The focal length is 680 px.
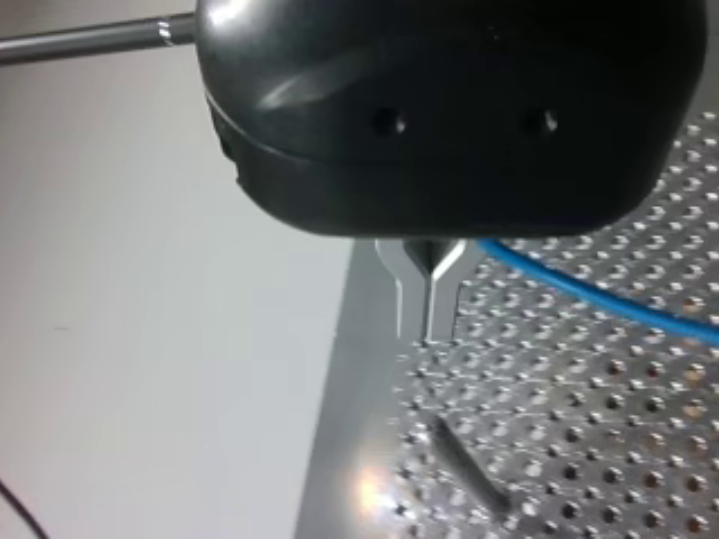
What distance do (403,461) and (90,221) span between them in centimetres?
33.3

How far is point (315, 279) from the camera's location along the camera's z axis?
0.473 m

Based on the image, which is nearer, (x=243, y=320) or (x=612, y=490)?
(x=612, y=490)

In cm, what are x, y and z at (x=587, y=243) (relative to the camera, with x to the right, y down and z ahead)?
(14.0, -1.6, 41.6)

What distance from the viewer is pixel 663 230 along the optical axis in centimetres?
40.6

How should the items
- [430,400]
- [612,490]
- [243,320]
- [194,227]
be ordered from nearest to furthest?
[612,490] → [430,400] → [243,320] → [194,227]

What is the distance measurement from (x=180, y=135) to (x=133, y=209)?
7.8 centimetres

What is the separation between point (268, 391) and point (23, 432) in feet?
0.611

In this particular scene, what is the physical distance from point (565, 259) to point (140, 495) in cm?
30.4

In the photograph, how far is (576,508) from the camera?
0.353 meters

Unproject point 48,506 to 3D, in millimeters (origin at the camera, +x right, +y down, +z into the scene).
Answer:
(-204, 156, 451)

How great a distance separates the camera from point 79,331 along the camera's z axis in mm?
512

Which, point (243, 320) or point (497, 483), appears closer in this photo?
point (497, 483)

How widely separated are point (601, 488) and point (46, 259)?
0.447 m

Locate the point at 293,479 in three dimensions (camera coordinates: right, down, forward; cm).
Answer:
(-4.0, 12.6, 40.7)

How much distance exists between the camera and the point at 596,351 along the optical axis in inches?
15.16

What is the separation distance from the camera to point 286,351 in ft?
1.477

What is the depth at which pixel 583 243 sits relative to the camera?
1.370ft

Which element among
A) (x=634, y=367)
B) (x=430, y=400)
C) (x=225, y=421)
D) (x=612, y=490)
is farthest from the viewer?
(x=225, y=421)

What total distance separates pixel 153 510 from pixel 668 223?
360mm

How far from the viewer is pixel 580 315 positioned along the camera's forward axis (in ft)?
1.301

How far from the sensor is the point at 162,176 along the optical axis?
0.564m

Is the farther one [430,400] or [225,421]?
[225,421]
